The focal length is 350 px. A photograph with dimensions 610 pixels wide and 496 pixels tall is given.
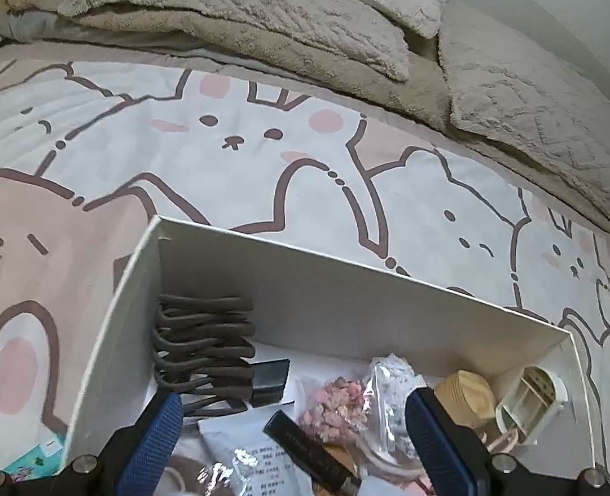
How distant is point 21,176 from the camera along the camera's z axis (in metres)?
0.281

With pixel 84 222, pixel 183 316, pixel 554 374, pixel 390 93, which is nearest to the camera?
pixel 183 316

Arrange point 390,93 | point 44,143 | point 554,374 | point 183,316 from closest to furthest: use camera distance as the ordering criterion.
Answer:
point 183,316
point 554,374
point 44,143
point 390,93

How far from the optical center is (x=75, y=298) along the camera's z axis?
23.4cm

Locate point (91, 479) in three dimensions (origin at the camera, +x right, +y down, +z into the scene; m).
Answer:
(-0.052, 0.053, 0.057)

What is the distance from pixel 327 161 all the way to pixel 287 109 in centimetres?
11.4

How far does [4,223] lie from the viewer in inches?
9.66

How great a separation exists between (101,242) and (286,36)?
47.5 cm

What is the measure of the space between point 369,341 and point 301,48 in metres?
0.518

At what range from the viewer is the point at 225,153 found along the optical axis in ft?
1.257

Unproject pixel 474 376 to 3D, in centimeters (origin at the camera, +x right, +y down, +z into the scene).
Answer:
(14.4, 10.2, 25.1)

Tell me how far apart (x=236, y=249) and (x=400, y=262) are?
23.1 cm

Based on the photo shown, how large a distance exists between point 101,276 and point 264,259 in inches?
6.51

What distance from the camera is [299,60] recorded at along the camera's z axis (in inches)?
21.43

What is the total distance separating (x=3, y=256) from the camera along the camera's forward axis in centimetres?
22.8

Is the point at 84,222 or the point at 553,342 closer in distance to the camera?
the point at 553,342

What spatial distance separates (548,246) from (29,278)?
28.54 inches

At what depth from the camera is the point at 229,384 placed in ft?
0.648

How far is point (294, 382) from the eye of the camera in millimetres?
235

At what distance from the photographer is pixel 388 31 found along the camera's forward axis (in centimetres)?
59.3

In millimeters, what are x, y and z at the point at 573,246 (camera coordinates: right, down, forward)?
(541, -29, 549)

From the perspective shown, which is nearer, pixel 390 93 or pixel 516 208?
pixel 516 208

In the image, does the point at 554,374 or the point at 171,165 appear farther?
the point at 171,165
